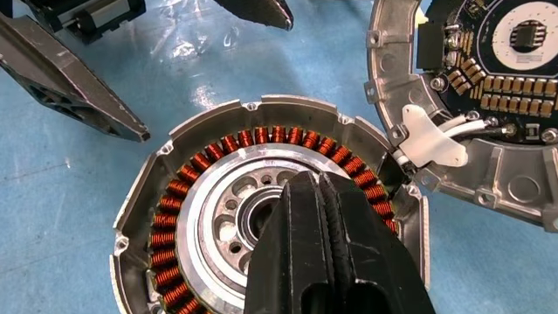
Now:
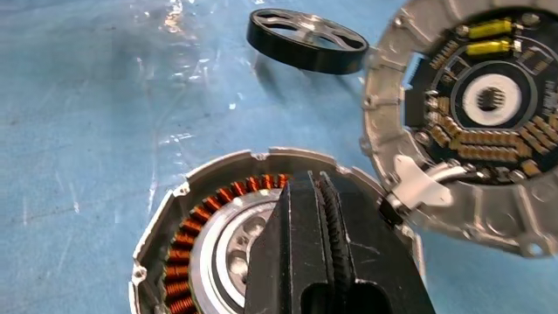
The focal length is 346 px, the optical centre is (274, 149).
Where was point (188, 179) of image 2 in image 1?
[171, 136]
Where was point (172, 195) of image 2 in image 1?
[154, 154]
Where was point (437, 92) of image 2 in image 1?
[459, 26]
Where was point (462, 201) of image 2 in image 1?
[479, 162]
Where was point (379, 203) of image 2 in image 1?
[384, 158]
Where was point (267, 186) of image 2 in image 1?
[260, 141]
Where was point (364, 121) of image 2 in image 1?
[370, 62]
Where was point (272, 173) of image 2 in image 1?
[265, 124]
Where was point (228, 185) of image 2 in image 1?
[217, 140]
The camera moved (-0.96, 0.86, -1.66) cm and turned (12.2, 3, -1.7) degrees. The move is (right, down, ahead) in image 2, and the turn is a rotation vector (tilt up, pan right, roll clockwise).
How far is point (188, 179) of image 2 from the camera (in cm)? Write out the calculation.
Match in image 1: (171, 136)
Lens distortion: small
Corrected for the turn = (171, 136) rotated by (-12.2, -3, 1.7) degrees = (149, 207)
Parallax in x = 149 - 188 = -39 px
Pixels from centre = 149 - 274 = -125 px
Depth = (focal length * move right - pixels from centre * move ahead) / parallax = (346 * (-0.96) - (-125) * (-1.66)) / (-39) = (-332.16 - 207.5) / (-39) = -539.66 / (-39) = 13.8 cm
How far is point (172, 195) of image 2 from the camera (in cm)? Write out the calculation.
Match in image 1: (154, 154)
Lens distortion: small
Corrected for the turn = (154, 154) rotated by (-12.2, -3, 1.7) degrees = (129, 226)
Parallax in x = 129 - 172 = -43 px
Pixels from centre = 129 - 274 = -145 px
Depth = (focal length * move right - pixels from centre * move ahead) / parallax = (346 * (-0.96) - (-145) * (-1.66)) / (-43) = (-332.16 - 240.7) / (-43) = -572.86 / (-43) = 13.3 cm
